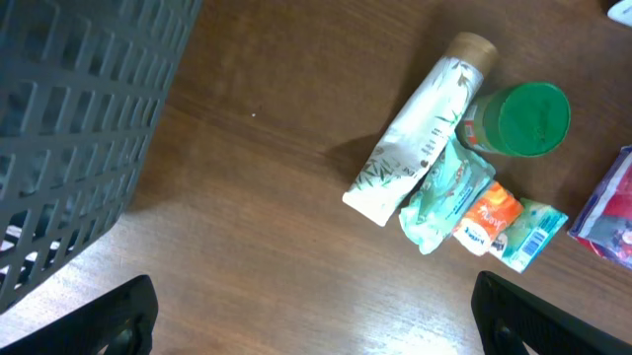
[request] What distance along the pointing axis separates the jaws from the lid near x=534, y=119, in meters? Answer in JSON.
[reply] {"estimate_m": 0.204}
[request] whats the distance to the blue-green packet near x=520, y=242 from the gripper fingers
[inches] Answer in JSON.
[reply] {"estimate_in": 12.7}
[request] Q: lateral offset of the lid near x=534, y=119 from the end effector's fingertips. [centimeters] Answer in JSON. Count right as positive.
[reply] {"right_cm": 19.3}
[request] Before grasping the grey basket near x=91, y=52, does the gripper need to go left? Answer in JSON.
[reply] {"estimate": true}
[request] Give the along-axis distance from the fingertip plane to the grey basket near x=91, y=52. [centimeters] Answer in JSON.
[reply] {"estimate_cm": 11.4}
